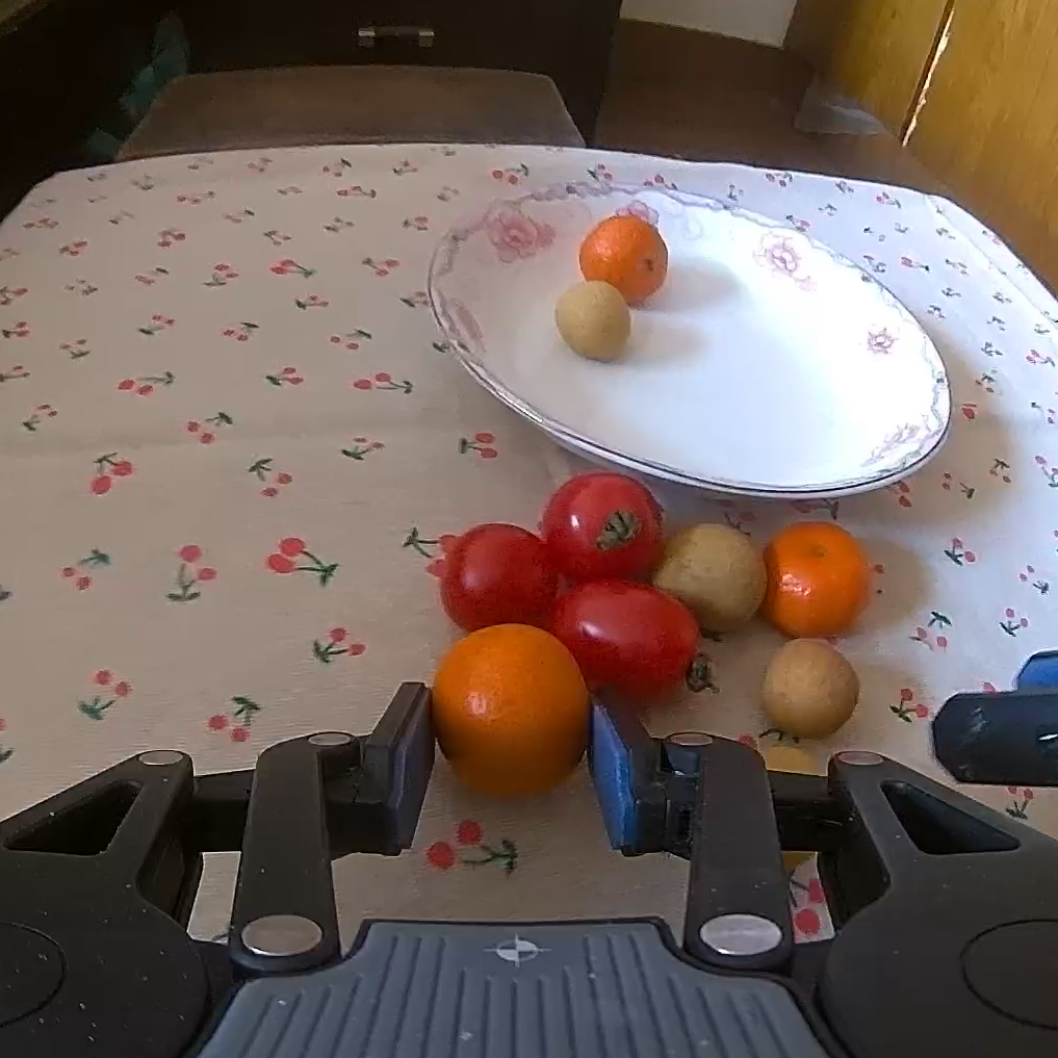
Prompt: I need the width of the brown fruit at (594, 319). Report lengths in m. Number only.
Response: 0.026

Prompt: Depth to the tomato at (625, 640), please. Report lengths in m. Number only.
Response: 0.174

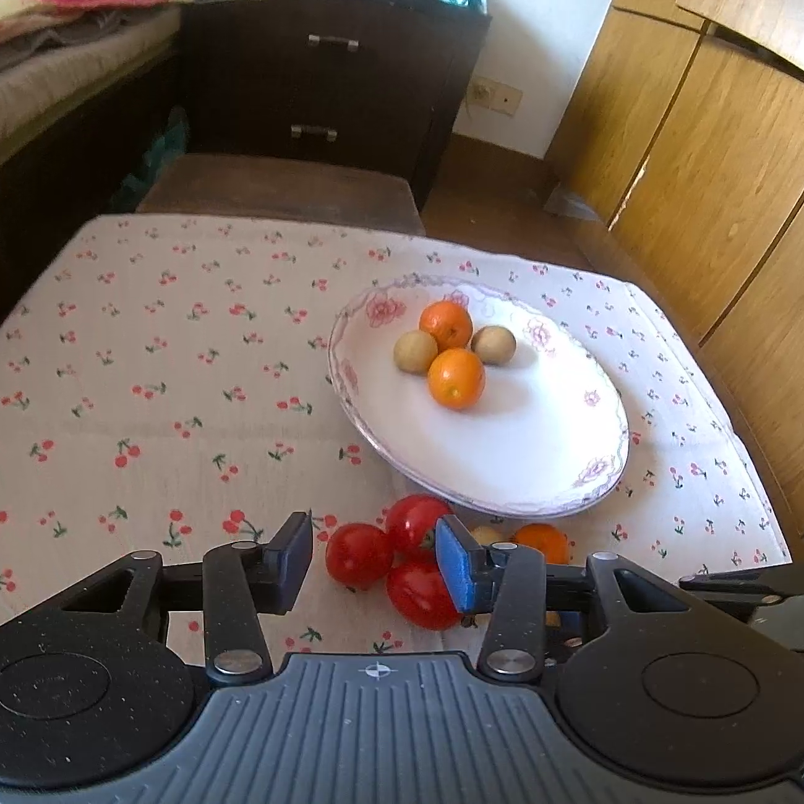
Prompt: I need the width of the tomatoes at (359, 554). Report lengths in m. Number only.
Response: 0.028

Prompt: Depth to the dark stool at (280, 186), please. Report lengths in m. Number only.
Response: 0.423

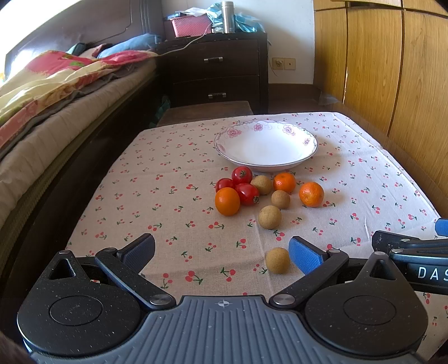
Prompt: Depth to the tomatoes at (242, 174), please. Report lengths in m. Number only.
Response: 0.289

